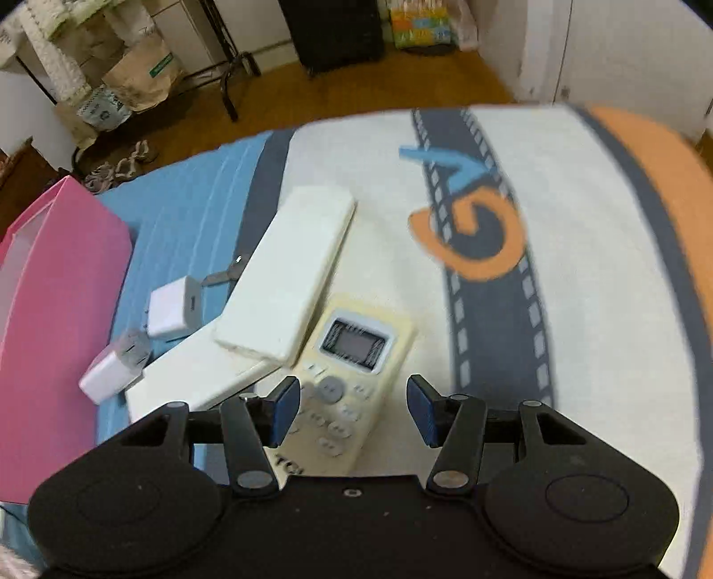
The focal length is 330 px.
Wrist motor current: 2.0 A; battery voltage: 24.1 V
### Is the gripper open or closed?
The gripper is open, with a gap between its two fingers.

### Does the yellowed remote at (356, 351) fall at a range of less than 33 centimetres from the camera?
yes

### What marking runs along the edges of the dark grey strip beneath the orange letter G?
Rows of white dashes run along its edges.

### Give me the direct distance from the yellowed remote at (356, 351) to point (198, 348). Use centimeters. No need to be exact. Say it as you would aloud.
ten centimetres

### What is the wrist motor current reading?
The wrist motor current is 2.0 A.

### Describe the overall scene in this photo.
A remote with a small screen lies on a colourful printed surface, next to flat white objects and a few smaller items. A pink box stands at the left. A brown floor with shoes and bags is visible in the background.

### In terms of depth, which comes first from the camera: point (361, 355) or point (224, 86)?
point (361, 355)

